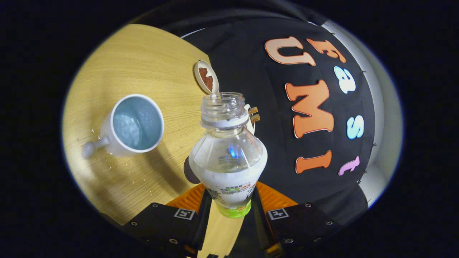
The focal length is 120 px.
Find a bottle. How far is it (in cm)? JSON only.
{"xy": [227, 158], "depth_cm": 7.8}
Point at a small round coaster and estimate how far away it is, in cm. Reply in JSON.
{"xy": [207, 77], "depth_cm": 51.1}
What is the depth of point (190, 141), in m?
0.356
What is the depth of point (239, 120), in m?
0.075
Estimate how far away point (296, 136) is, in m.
0.627
